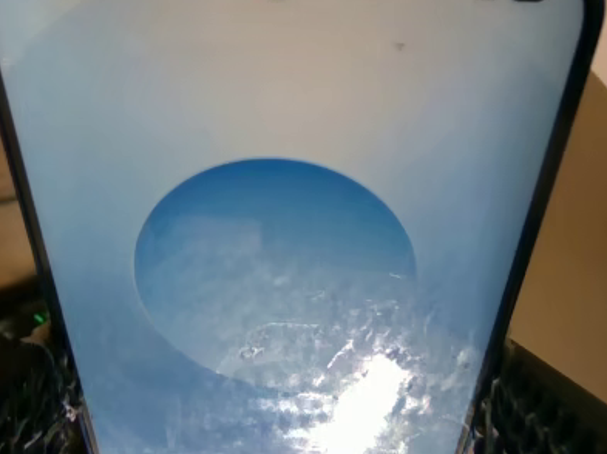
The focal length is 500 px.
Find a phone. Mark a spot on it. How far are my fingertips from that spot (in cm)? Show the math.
Where the fingertips would meet: at (277, 360), depth ≈ 9.5 cm
Phone: at (286, 98), depth ≈ 7.0 cm
Ahead = object depth - fingertip depth = 7.0 - 9.5 = -2.5 cm
Right of the fingertips ≈ 0.2 cm
Down from the fingertips ≈ -4.5 cm
Distance = sqrt(ahead^2 + right^2 + down^2) = sqrt((-2.5)^2 + 0.2^2 + (-4.5)^2) = 5.2 cm
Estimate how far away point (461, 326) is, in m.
0.09
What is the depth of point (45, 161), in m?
0.07
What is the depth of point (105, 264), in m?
0.08
